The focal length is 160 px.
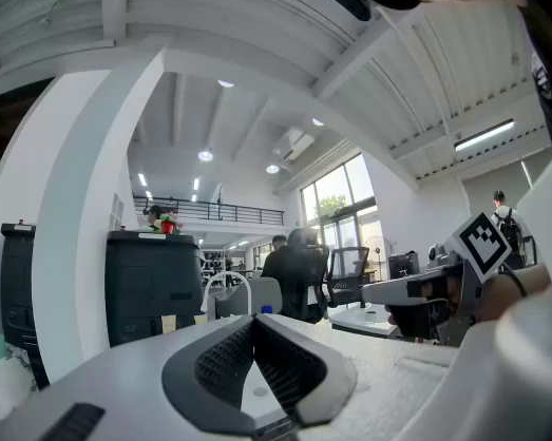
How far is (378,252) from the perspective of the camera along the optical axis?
14.486 ft

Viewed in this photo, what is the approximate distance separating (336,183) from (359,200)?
4.149ft

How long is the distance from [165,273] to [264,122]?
5.88 m

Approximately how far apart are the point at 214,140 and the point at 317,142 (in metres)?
3.91

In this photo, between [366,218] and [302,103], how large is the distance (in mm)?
4768

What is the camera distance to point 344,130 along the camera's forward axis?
1896mm

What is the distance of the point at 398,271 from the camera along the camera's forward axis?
341.1 cm

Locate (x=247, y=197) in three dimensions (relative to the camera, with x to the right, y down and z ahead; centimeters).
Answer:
(-129.4, -105.7, 720.9)

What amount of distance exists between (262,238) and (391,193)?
18.162 ft

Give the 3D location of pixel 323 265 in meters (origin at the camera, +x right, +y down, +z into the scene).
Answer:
(0.467, 0.428, 1.494)

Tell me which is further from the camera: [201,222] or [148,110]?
[201,222]

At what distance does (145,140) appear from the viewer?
4542 millimetres

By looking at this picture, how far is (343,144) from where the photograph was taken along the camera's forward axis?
507.3 centimetres

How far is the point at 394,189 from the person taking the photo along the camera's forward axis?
4.09 m

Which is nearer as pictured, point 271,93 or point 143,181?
point 271,93

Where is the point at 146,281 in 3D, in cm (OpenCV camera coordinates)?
(-62.6, 28.9, 58.7)

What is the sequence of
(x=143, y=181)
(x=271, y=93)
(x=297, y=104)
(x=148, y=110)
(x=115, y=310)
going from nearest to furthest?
(x=115, y=310)
(x=271, y=93)
(x=297, y=104)
(x=148, y=110)
(x=143, y=181)

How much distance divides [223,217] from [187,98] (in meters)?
4.61

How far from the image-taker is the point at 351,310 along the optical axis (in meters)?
1.05

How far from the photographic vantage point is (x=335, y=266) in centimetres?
158.0

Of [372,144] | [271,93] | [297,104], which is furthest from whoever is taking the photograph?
[372,144]

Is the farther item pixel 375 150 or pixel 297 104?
pixel 375 150

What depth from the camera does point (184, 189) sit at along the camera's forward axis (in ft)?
19.70
